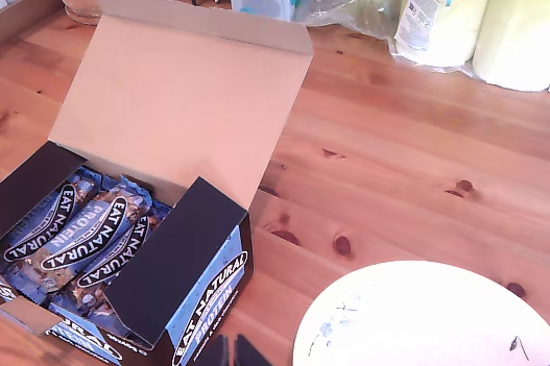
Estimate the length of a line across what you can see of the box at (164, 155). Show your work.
Actual size ≈ 31.0 cm
Endpoints: (43, 334), (258, 17)
Size in the image = sqrt((258 - 43)^2 + (334 - 17)^2) = 383 px
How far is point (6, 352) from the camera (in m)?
0.435
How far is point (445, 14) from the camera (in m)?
0.567
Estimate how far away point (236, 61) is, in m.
0.418
